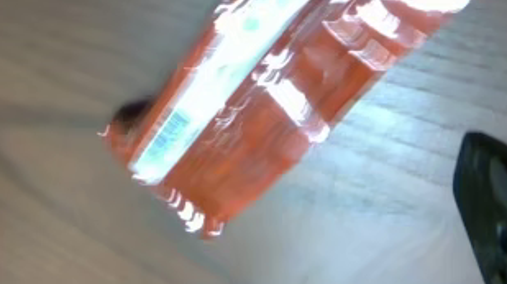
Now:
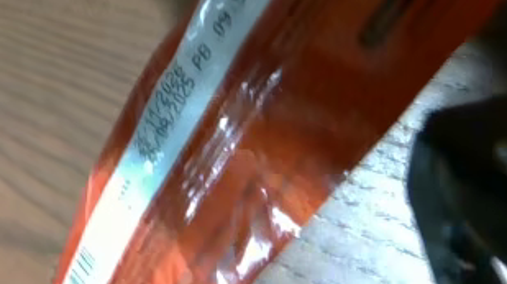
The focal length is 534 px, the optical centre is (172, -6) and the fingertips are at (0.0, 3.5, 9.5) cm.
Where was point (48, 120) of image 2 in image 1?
[83, 15]
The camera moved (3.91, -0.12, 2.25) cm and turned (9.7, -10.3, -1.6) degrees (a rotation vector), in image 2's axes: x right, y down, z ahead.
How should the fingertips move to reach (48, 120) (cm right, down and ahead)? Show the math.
Same point in image 1: (83, 15)
Lens distortion: small
Without the rotation = (83, 15) rotated by (-9.7, 10.3, 1.6) degrees = (177, 105)
Parallax in x = 177 - 48 = 129 px
Pixels from centre = 177 - 172 = 5 px
Depth = (focal length · move right - pixels from centre · move ahead) / parallax = (534 · 3.91 - 5 · 2.25) / 129 = (2087.94 - 11.25) / 129 = 2076.69 / 129 = 16.1 cm
Right of the camera = (x - centre x) · depth / focal length = (48 - 172) · 16.1 / 534 = -3.7 cm
Down from the camera = (y - centre y) · depth / focal length = (120 - (-6)) · 16.1 / 534 = 3.8 cm
From the fingertips = (right, down, depth) - fingertips = (-3.7, 3.8, 16.1) - (0.0, 3.5, 9.5) = (-3.7, 0.3, 6.6) cm
Between the fingers? no
